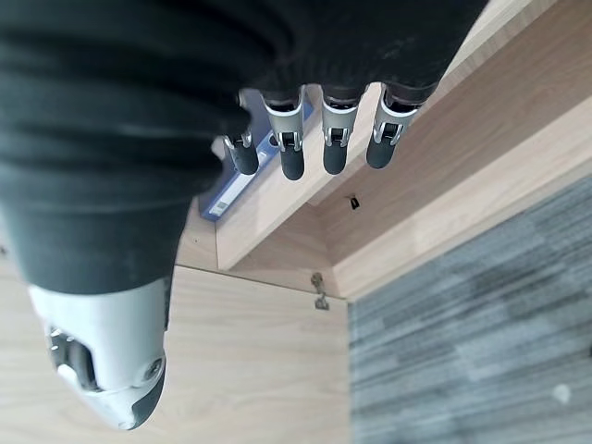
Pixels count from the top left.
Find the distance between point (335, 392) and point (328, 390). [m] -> 0.023 meters
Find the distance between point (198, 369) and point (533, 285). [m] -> 0.640 meters
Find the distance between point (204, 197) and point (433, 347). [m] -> 0.601 meters
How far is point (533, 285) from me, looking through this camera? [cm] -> 55.8 centimeters
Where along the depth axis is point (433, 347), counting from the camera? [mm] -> 655 millimeters
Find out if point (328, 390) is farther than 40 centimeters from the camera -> yes
